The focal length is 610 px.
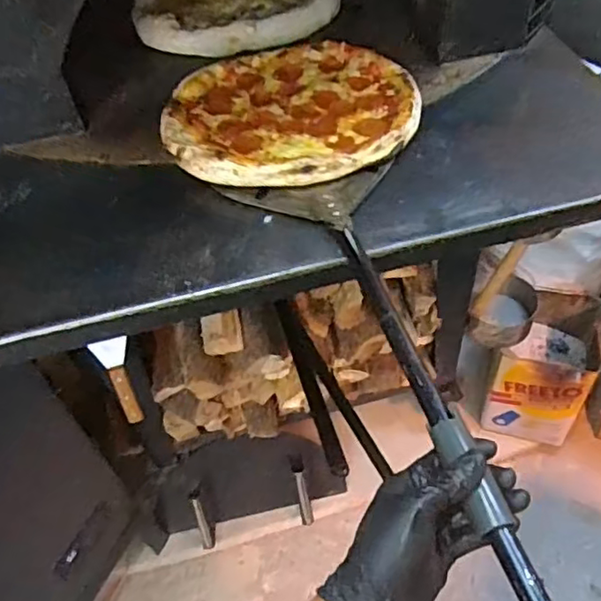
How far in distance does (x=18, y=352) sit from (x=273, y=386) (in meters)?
0.542

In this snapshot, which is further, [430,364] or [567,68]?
[430,364]

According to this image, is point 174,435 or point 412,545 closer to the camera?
point 412,545

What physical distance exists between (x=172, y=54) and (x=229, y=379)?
0.622 metres

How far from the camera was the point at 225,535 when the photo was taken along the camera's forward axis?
1496mm

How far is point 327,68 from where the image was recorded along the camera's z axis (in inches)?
31.59

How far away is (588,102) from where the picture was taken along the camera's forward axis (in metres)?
0.753

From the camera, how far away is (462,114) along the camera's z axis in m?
0.746

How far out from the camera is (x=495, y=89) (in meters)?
0.780

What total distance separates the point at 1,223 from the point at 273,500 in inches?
38.99

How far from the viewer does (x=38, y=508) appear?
3.738 feet

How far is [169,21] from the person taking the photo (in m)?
0.887

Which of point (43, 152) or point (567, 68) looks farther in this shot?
point (567, 68)

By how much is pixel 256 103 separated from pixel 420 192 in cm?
23.5

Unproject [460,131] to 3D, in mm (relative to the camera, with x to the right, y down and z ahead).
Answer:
(190, -198, 724)

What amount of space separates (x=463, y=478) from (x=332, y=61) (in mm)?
590

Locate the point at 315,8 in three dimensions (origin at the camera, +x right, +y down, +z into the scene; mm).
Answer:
(23, -404, 873)

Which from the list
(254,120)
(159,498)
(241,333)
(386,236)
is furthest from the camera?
(159,498)

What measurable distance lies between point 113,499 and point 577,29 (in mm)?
1502

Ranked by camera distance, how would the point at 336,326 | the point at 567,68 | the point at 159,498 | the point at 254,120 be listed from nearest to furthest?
1. the point at 254,120
2. the point at 567,68
3. the point at 336,326
4. the point at 159,498

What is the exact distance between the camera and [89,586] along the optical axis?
4.220ft

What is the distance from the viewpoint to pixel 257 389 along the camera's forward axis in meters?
1.347

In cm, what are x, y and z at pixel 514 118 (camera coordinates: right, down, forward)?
(26.0, -21.9, 73.7)
